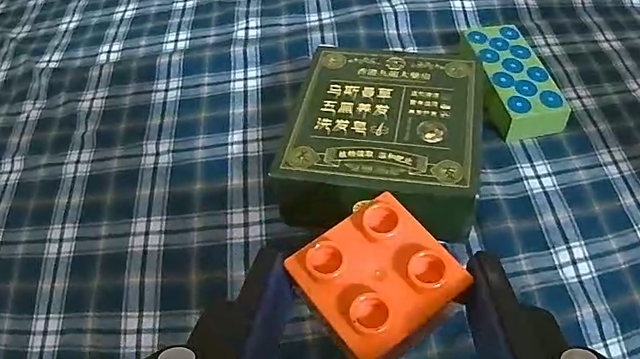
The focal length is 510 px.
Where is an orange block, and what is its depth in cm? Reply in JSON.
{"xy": [378, 291], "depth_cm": 10.3}
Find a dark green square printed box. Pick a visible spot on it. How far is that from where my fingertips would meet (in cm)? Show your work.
Where the fingertips would meet: pixel (374, 261), depth ≈ 13.1 cm
Dark green square printed box: pixel (378, 135), depth ≈ 16.7 cm
Forward = object depth − fingertip depth = 16.7 − 13.1 = 3.6 cm
Right of the fingertips ≈ 0.1 cm
Down from the fingertips ≈ -3.2 cm
Straight-line distance = √(forward² + right² + down²) = √(3.6² + 0.1² + (-3.2)²) = 4.8 cm
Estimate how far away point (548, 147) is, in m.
0.21
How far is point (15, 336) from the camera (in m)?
0.14
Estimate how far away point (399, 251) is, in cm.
11.0
